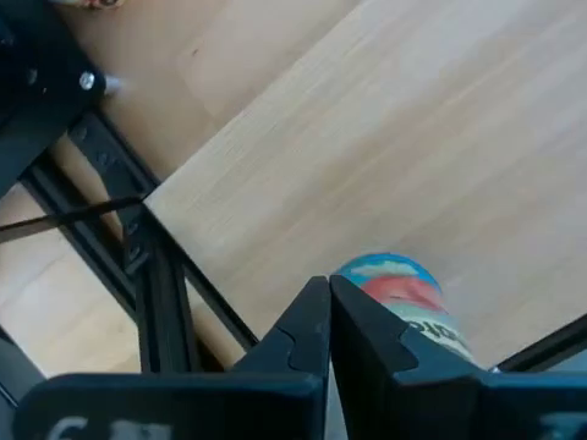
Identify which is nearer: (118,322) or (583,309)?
(583,309)

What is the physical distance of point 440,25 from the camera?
0.193 meters

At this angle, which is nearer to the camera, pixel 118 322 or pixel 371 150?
pixel 371 150

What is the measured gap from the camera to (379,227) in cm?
21.5

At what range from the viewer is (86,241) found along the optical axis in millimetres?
288

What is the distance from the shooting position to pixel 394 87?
20.1 cm

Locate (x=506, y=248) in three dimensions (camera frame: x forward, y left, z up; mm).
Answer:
(205, -110, -15)

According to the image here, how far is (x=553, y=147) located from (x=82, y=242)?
30.2 centimetres

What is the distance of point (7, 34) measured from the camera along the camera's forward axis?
0.726 ft

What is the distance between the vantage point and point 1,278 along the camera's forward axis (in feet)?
1.059

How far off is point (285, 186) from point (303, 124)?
0.035m

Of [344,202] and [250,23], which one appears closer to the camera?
[344,202]

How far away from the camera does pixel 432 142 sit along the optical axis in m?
0.203

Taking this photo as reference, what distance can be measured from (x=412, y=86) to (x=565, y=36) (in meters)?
0.070

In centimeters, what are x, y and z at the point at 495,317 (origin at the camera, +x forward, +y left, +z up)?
(21.2, -10.8, -5.2)

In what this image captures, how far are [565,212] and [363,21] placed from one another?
13.8cm

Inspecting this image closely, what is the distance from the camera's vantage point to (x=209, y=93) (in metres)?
0.266
